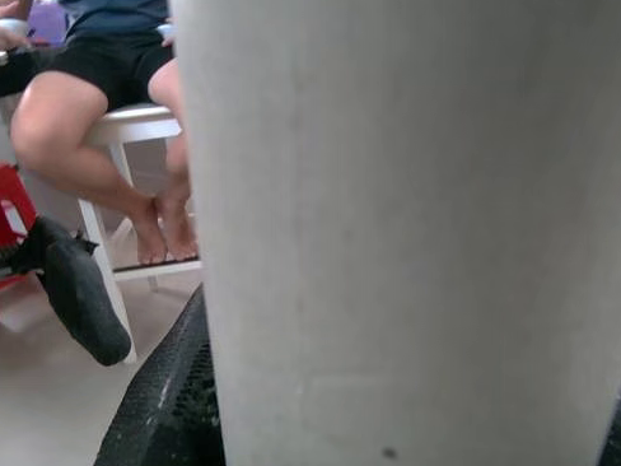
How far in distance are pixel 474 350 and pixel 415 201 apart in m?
0.019

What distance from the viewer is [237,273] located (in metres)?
0.064

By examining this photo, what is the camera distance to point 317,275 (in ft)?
0.194

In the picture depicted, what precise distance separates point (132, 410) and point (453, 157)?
49 millimetres

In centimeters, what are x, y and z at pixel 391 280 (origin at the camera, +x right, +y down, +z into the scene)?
(0.9, 0.5, 5.7)

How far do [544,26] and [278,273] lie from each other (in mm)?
38

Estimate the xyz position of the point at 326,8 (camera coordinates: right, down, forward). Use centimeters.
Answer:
(0.2, -2.2, 5.1)

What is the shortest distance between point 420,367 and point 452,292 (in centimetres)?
1.0

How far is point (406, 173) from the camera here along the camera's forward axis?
5.4 cm

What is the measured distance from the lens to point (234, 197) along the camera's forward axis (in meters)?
0.061

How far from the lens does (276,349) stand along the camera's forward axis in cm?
6.4

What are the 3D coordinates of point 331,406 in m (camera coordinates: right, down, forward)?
(0.003, 0.021, 0.065)

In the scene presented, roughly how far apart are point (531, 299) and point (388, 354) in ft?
0.056

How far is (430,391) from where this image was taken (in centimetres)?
6.2

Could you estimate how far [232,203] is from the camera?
6.1 centimetres

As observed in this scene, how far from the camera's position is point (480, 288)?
56 mm

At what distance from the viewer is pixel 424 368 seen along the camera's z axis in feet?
0.199

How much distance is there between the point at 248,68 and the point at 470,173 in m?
0.026
